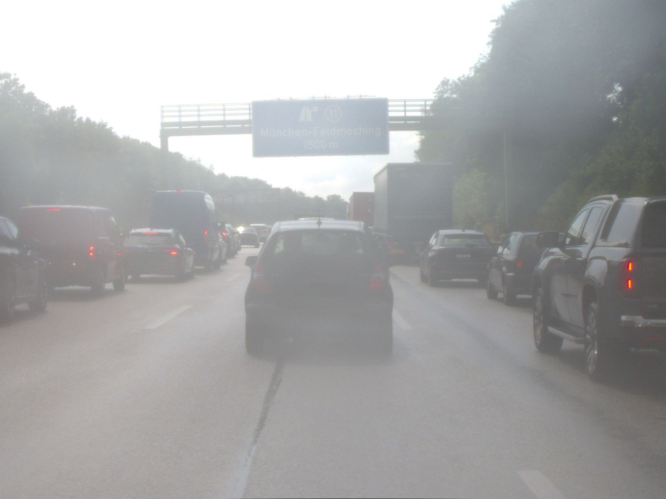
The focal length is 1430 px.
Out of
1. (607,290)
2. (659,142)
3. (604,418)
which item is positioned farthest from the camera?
(659,142)

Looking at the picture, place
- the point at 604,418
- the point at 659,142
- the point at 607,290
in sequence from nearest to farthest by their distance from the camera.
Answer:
1. the point at 604,418
2. the point at 607,290
3. the point at 659,142

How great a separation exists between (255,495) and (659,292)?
5.79 meters

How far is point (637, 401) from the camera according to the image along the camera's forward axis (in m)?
12.5

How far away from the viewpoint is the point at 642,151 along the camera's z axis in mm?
71054

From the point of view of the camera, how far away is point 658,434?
10.5 metres

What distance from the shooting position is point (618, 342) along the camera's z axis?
13.1 meters

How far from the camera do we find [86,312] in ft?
81.0

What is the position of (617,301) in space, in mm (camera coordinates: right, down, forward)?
(2538, 459, 12688)

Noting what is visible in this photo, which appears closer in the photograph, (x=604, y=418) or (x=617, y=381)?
(x=604, y=418)

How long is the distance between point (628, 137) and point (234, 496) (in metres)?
69.7

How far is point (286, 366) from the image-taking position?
15.9m

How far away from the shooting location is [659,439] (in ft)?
33.7

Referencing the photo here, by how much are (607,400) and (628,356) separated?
25.6 inches

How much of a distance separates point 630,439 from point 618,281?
2923 mm

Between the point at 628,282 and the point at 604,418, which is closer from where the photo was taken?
the point at 604,418

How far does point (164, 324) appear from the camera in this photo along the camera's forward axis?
21.5 m

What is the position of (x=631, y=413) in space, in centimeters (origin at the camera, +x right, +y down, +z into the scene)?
(245, 134, 1168)

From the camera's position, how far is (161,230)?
37.7m

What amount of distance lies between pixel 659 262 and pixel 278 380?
12.7 feet

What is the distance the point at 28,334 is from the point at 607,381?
30.0 ft

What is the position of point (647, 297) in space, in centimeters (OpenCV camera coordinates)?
(278, 42, 1259)

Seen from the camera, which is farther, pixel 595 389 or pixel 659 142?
pixel 659 142
